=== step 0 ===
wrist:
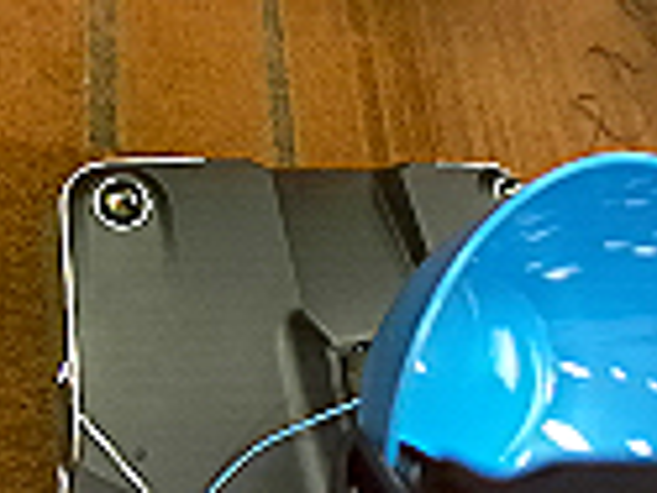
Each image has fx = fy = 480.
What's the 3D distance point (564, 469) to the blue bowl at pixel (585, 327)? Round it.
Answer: roughly 0.10m
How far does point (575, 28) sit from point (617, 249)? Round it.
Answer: roughly 1.70m
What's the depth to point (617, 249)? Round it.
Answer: roughly 0.18m
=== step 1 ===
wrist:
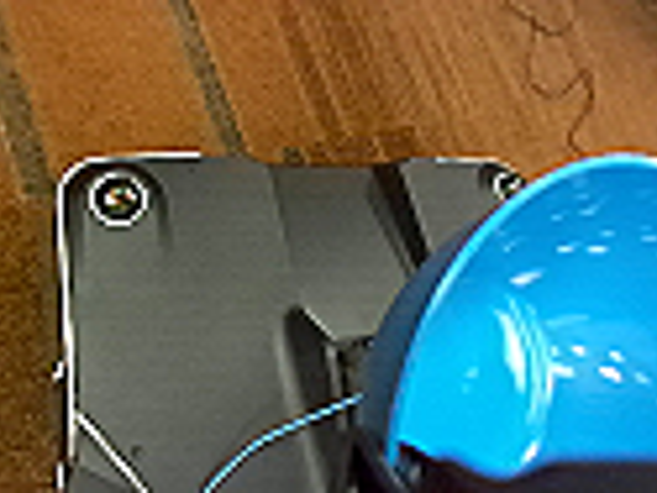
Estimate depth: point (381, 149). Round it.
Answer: roughly 1.05m
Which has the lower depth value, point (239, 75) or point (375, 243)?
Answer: point (375, 243)
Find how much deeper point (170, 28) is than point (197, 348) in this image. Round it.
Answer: roughly 0.40m
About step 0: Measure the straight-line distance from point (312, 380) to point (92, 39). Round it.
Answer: roughly 0.70m
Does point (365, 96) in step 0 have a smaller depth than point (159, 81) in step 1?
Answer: no
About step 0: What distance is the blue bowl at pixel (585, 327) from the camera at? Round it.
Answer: roughly 0.19m
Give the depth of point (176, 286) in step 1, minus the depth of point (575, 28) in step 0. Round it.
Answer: -1.10m
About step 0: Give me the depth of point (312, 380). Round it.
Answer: roughly 0.48m
